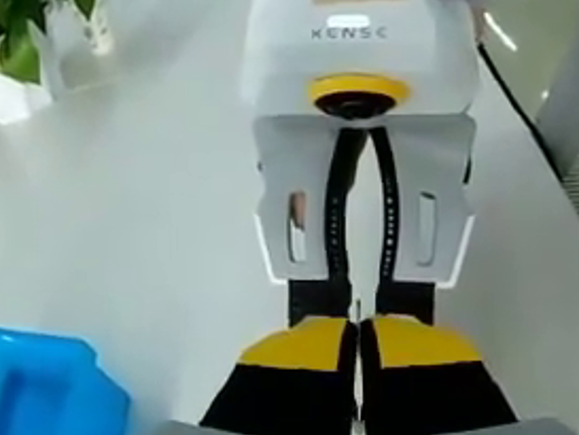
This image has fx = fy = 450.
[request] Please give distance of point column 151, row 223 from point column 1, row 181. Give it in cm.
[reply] 25.7 centimetres
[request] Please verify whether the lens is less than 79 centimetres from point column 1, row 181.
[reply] Yes
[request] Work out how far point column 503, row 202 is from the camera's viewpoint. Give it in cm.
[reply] 27.3 centimetres
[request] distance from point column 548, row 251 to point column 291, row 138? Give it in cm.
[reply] 17.5 centimetres
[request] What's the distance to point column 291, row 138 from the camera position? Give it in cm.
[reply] 16.6 centimetres
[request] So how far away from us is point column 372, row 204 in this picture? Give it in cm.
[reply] 30.4 centimetres
